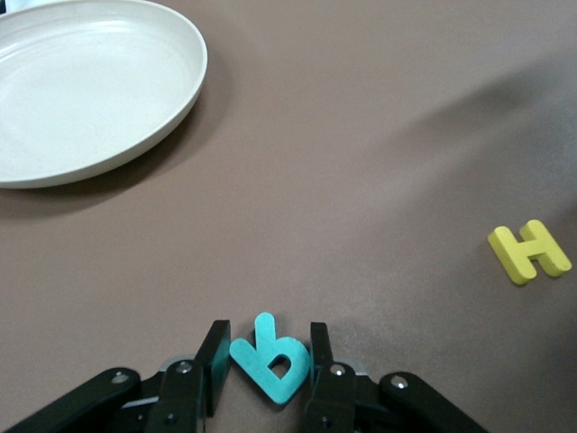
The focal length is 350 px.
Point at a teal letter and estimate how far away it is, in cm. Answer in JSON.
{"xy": [270, 358], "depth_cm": 15.1}
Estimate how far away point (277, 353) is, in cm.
15.2
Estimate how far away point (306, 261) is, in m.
0.188
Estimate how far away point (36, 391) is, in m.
0.153
